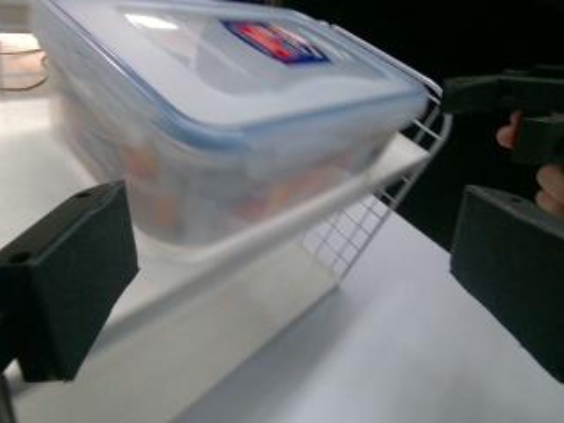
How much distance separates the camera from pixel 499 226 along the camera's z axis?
88mm

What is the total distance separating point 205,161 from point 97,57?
2.28 inches

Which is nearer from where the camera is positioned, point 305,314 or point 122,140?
point 122,140

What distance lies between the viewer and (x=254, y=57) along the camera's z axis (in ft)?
0.59

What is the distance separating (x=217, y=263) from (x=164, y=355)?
19.0 cm

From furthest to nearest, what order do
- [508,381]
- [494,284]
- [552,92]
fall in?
1. [508,381]
2. [552,92]
3. [494,284]

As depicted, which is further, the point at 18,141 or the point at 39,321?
the point at 18,141

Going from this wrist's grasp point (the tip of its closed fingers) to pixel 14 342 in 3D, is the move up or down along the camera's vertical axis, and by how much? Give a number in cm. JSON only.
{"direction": "down", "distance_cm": 2.2}

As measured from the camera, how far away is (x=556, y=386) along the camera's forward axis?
0.48m

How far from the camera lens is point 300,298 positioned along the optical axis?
418 mm

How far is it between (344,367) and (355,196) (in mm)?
216

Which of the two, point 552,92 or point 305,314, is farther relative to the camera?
point 305,314

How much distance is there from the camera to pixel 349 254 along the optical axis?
0.53 metres

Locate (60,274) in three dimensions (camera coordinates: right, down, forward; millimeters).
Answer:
(-41, 12, 69)

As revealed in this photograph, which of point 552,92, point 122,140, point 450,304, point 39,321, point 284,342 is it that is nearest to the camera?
point 39,321

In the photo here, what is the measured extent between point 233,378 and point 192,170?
26.7 centimetres

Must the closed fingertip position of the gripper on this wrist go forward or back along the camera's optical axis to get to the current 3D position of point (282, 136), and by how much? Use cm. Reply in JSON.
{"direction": "forward", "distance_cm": 2.9}

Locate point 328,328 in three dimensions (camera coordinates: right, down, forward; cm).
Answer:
(5.1, 12.8, 42.1)

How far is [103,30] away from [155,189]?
6.6 cm

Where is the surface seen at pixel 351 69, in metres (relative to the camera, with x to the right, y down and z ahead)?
(0.039, -0.080, 0.217)

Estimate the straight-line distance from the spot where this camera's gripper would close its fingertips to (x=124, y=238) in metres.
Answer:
0.05

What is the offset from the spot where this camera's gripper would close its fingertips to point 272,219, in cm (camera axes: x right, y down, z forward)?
(-1.1, 0.2, 8.6)

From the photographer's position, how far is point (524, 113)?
0.28 m

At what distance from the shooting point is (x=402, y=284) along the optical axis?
1.703 ft

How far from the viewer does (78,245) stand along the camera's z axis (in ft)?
0.24

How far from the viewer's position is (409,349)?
44.0 cm

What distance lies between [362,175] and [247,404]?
0.22 metres
